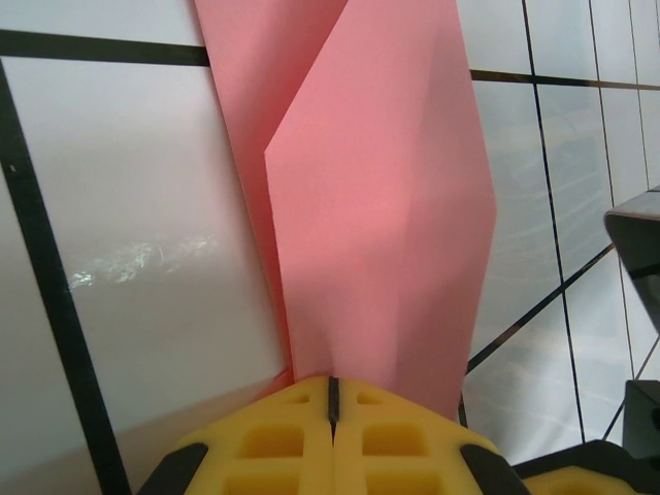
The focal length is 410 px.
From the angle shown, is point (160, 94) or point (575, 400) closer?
point (160, 94)

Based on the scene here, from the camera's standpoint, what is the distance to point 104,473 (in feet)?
0.22

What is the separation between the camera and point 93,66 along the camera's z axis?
0.07 metres

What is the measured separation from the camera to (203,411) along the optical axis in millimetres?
79

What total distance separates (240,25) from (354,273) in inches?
2.38

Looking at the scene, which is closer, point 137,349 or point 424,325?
point 137,349

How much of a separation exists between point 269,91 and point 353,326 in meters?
0.06

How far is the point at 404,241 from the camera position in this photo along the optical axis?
0.369ft

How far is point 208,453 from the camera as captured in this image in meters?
0.06

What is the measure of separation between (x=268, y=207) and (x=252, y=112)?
0.066ft

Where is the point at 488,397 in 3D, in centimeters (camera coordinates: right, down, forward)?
(5.9, 5.4, 14.9)

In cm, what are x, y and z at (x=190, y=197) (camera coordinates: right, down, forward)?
(-2.7, -1.0, 7.9)

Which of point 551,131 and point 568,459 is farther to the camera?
point 551,131

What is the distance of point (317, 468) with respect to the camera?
0.06m

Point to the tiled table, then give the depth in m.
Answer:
(134,207), 0.072 m

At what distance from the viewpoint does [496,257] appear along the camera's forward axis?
0.16 meters

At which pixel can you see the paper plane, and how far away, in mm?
(382, 207), 107 mm

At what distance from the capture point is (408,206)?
0.374 ft
